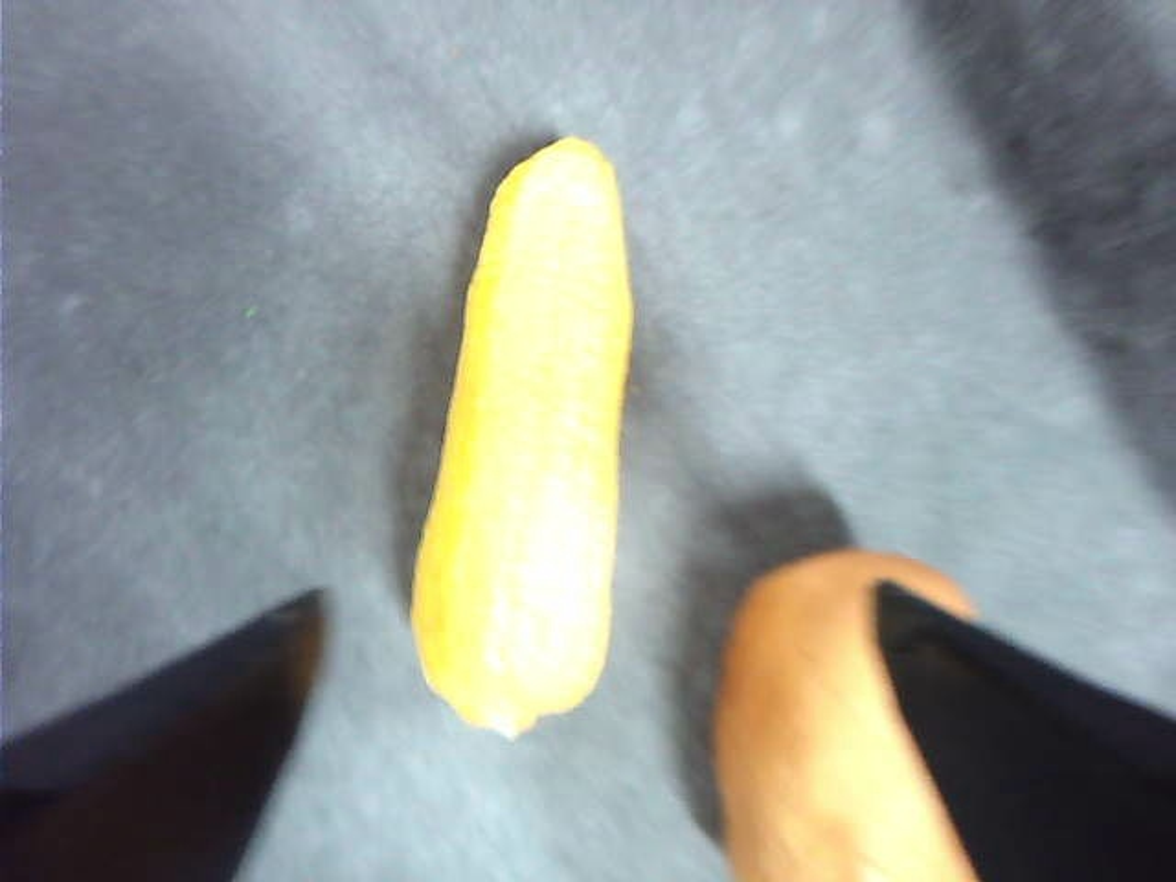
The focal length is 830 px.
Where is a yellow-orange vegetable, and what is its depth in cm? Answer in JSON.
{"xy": [528, 443], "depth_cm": 17.7}
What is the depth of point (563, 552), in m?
0.175
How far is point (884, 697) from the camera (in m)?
0.171
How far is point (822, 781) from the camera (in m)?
0.169
